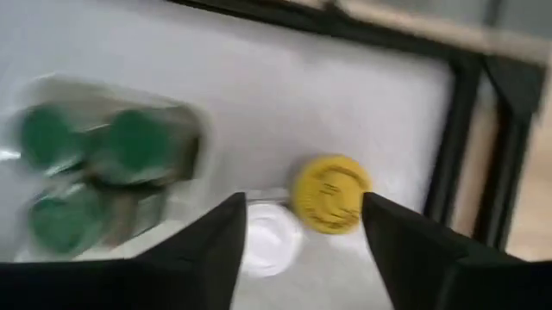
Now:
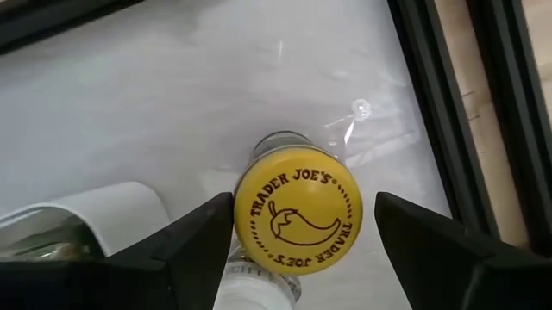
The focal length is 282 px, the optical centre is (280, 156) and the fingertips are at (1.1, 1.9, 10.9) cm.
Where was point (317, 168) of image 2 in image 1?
[354, 171]
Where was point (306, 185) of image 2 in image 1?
[345, 177]
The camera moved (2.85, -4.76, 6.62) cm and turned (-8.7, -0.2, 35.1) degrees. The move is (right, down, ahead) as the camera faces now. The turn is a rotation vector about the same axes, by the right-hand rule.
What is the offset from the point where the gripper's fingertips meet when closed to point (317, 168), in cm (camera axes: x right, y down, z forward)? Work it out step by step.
In image 1: (354, 171)
Lens distortion: small
With the camera's turn undone = (354, 171) rotated by (8.7, 0.2, -35.1) degrees = (338, 84)
Shift in y = 84 - 168 = -84 px
Pixels from centre = 84 - 156 = -72 px
Depth = (focal length * move down - pixels from centre * move ahead) / shift = (282 * (-4.76) - (-72) * 6.62) / (-84) = (-1342.32 - (-476.64)) / (-84) = -865.68 / (-84) = 10.3 cm
Right of the camera = (x - centre x) * depth / focal length = (317 - 280) * 10.3 / 282 = 1.4 cm
Down from the camera = (y - centre y) * depth / focal length = (168 - 156) * 10.3 / 282 = 0.4 cm
Offset = (right, down, depth) - fingertips = (1.4, 0.4, 10.3) - (1.1, 1.9, 10.9) = (0.3, -1.5, -0.6) cm
If I closed now, would that point be between the fingertips? maybe
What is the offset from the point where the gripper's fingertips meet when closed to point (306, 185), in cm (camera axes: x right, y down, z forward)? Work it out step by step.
In image 1: (345, 177)
Lens distortion: small
With the camera's turn undone = (345, 177) rotated by (8.7, 0.2, -35.1) degrees = (334, 95)
Shift in y = 95 - 185 = -90 px
Pixels from centre = 95 - 156 = -61 px
Depth = (focal length * move down - pixels from centre * move ahead) / shift = (282 * (-4.76) - (-61) * 6.62) / (-90) = (-1342.32 - (-403.82)) / (-90) = -938.5 / (-90) = 10.4 cm
Right of the camera = (x - centre x) * depth / focal length = (306 - 280) * 10.4 / 282 = 1.0 cm
Down from the camera = (y - centre y) * depth / focal length = (185 - 156) * 10.4 / 282 = 1.1 cm
Offset = (right, down, depth) - fingertips = (1.0, 1.1, 10.4) - (1.1, 1.9, 10.9) = (-0.1, -0.8, -0.5) cm
If I closed now, would that point be between the fingertips? yes
